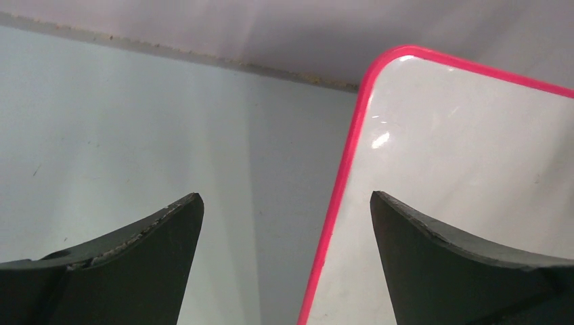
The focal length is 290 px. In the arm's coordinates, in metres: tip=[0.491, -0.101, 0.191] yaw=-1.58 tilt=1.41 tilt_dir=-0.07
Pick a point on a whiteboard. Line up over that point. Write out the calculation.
Whiteboard: at (459, 145)
Where the gripper would land: (224, 265)
Offset right in the picture ≈ 0.118 m
Offset up in the picture ≈ 0.049 m
Picture right, in the arm's axes = (cos(yaw), sin(yaw)) = (cos(-1.58), sin(-1.58)) = (-0.009, -1.000)
Picture up, in the arm's axes = (-sin(yaw), cos(yaw)) = (1.000, -0.009)
Move = offset right × picture right + offset up × picture up = 0.118 × (-0.009, -1.000) + 0.049 × (1.000, -0.009) = (0.048, -0.118) m
Goal = tip + move = (0.491, -0.101) + (0.048, -0.118) = (0.539, -0.219) m
Length of the move = √(0.048² + (-0.118)²) = 0.127 m
Lined up before moving (within 0.02 m)? 0.127 ≥ 0.02, so no
